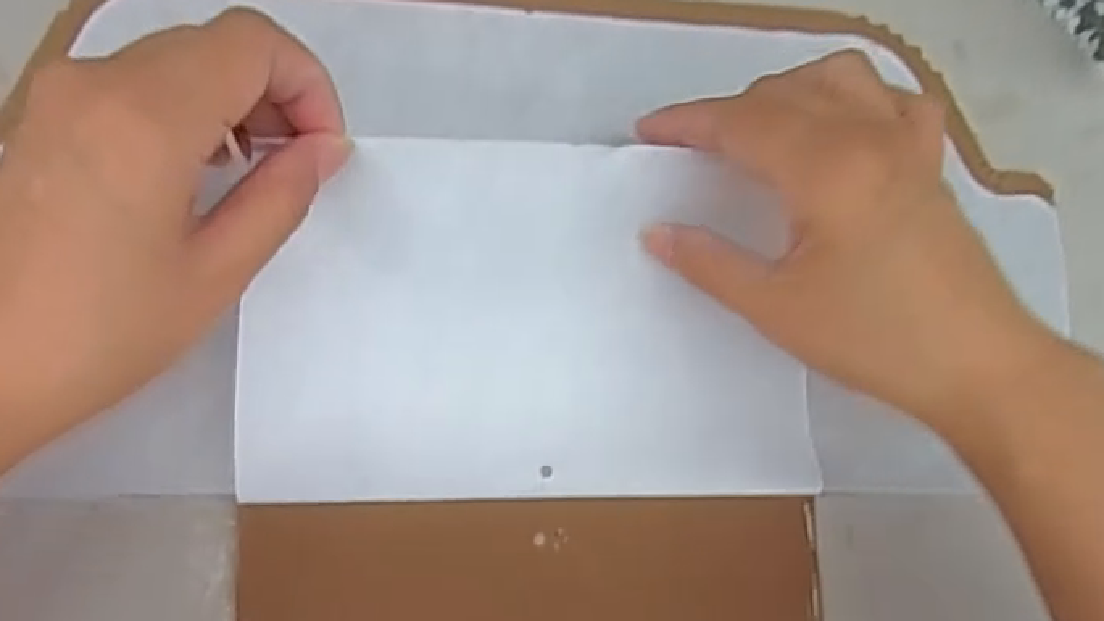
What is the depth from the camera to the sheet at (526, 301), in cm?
31.4
